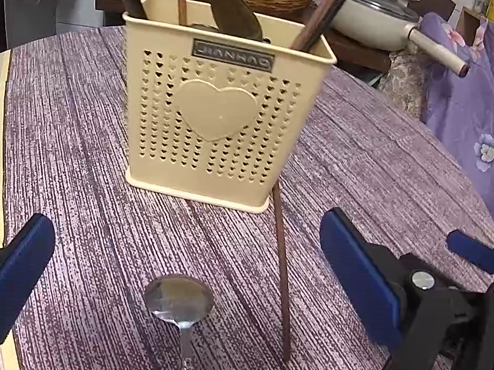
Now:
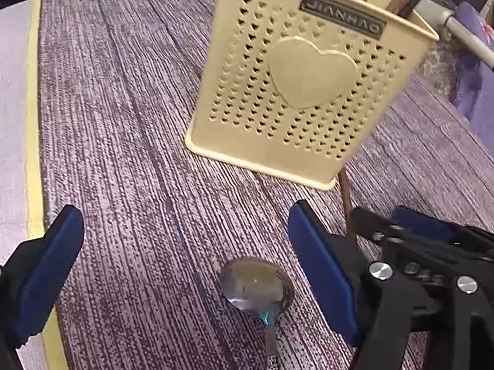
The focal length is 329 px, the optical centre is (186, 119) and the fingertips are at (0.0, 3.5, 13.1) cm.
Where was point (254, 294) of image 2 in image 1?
[179, 306]
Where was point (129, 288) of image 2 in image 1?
[69, 298]
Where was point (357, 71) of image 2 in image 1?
[257, 103]
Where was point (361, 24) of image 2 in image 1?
[250, 61]
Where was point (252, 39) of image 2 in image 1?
[158, 85]
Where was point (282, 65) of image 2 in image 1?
[188, 105]
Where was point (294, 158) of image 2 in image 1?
[222, 186]
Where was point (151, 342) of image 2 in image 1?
[85, 343]
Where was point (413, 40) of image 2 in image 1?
[308, 68]
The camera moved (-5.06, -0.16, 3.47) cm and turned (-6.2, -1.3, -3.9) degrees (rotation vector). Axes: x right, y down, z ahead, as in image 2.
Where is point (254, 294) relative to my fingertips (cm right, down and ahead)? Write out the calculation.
Same point in image 1: (179, 306)
Lens distortion: too large to triangulate
Estimated depth ≈ 17.4 cm
Right of the camera ≈ 4.1 cm
Down from the camera ≈ 10.5 cm
Offset = (right, down, depth) - fingertips = (4.1, 10.5, 17.4) - (0.0, 3.5, 13.1) = (4.1, 7.0, 4.3) cm
Would closing now pinch that exact spot? no
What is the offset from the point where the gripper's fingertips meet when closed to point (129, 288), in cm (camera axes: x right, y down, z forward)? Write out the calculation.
Same point in image 1: (69, 298)
Lens distortion: too large to triangulate
Estimated depth ≈ 17.0 cm
Right of the camera ≈ -3.3 cm
Down from the camera ≈ 9.8 cm
Offset = (right, down, depth) - fingertips = (-3.3, 9.8, 17.0) - (0.0, 3.5, 13.1) = (-3.3, 6.3, 3.9) cm
Would closing now pinch that exact spot? no
